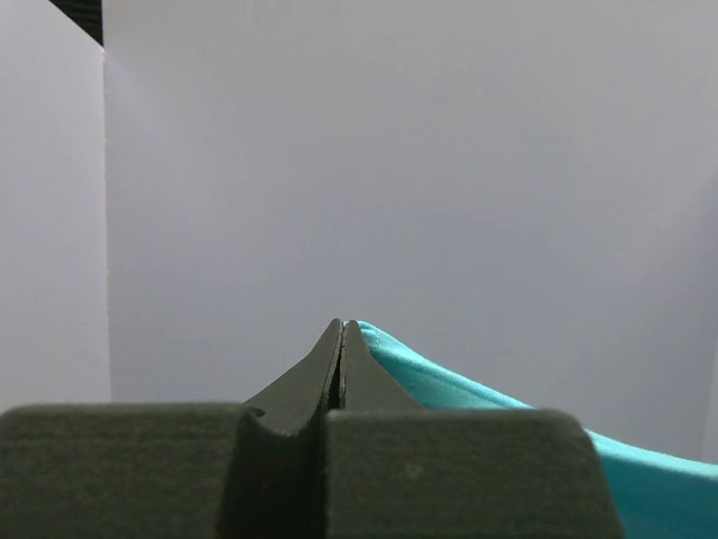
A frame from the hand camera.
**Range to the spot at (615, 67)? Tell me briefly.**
The spot at (615, 67) lies at roughly 0.808 m from the camera.

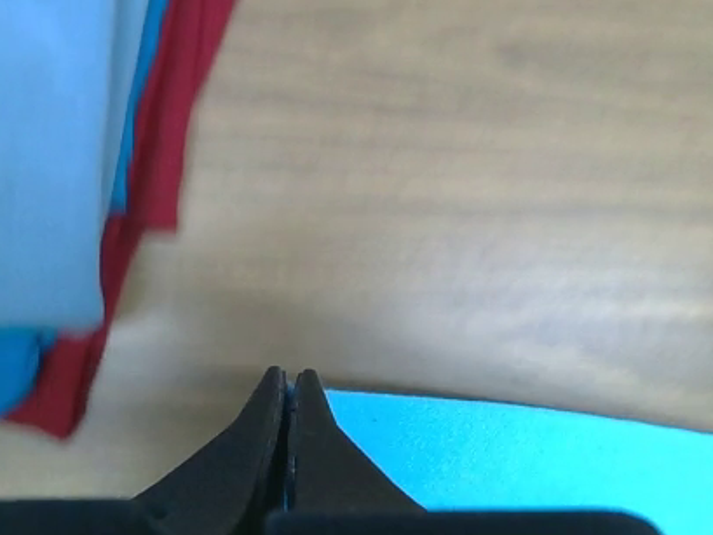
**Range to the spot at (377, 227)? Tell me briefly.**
The spot at (377, 227) lies at roughly 0.219 m from the camera.

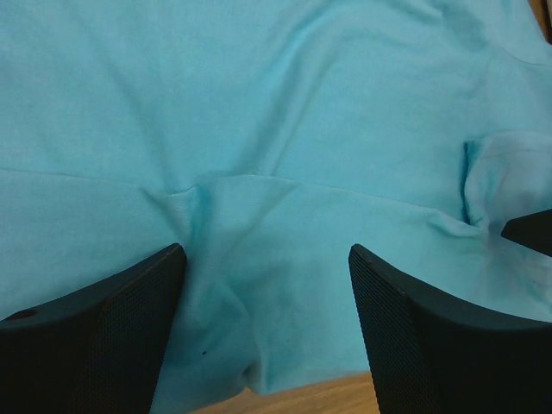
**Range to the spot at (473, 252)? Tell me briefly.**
The spot at (473, 252) lies at roughly 0.256 m from the camera.

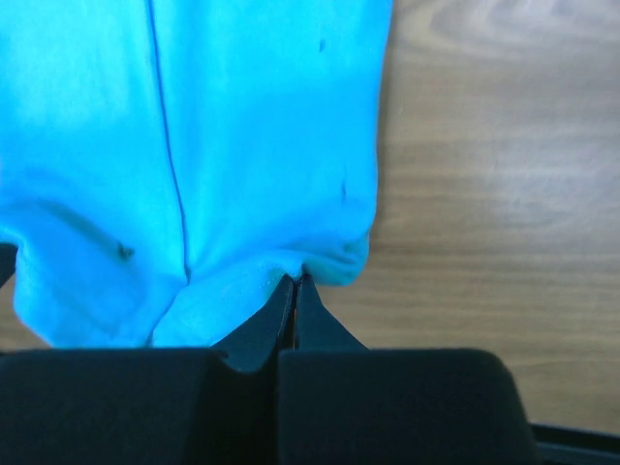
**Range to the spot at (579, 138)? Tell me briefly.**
The spot at (579, 138) lies at roughly 0.141 m from the camera.

